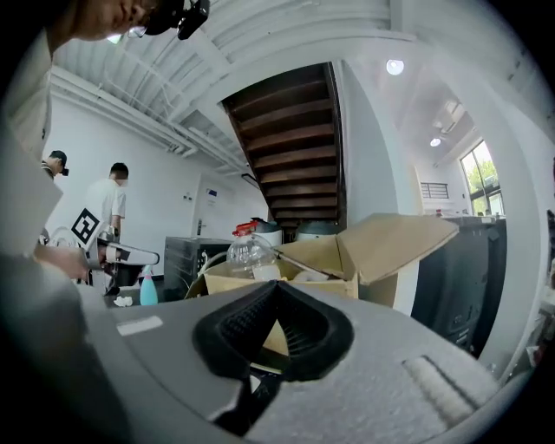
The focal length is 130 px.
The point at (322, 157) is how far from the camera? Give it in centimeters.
147.9 centimeters.

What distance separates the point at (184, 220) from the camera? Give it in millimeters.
2130 millimeters.

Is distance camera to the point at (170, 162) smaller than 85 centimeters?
No.

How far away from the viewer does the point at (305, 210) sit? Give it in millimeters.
2309 millimeters.

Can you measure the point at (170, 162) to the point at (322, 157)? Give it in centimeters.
245.5 centimeters.

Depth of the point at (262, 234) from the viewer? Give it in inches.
53.9 inches.

